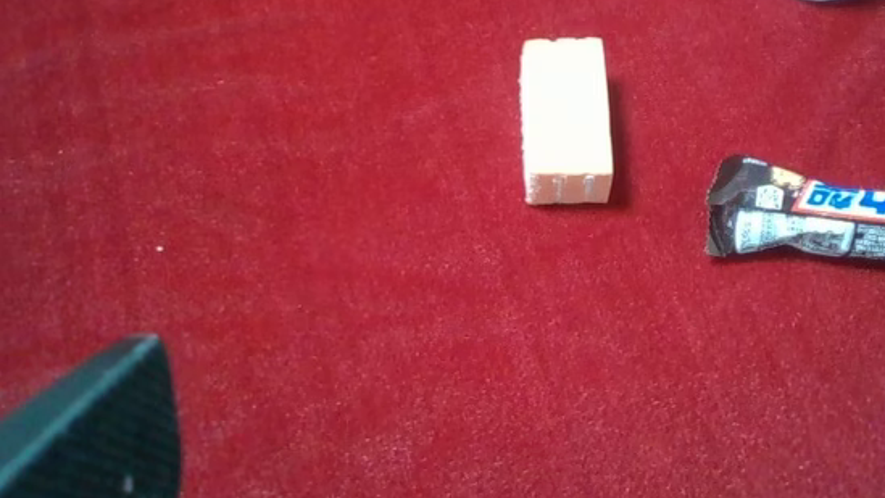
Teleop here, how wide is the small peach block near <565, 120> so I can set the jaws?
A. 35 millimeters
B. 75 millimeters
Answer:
A. 35 millimeters
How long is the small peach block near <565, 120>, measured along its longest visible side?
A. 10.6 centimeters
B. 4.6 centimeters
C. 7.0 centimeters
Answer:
C. 7.0 centimeters
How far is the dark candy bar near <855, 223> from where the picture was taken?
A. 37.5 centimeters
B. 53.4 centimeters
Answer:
A. 37.5 centimeters
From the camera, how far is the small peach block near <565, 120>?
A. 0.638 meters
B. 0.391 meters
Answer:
B. 0.391 meters
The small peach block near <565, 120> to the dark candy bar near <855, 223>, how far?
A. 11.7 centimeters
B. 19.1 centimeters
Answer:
A. 11.7 centimeters
